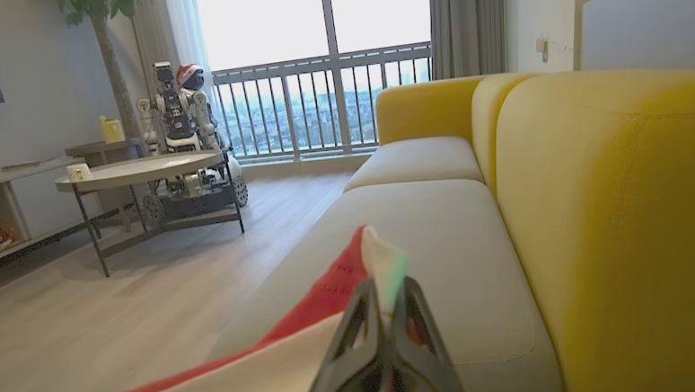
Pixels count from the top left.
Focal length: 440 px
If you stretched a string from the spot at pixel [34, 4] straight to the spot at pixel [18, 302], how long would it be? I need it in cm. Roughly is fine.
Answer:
Approx. 206 centimeters.
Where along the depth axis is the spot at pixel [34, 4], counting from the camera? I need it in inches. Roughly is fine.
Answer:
Approx. 121 inches.
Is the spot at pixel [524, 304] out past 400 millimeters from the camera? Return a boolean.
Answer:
True
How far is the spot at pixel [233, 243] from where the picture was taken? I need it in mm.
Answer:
Approx. 2413 millimeters.
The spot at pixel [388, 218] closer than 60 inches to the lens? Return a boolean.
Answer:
True
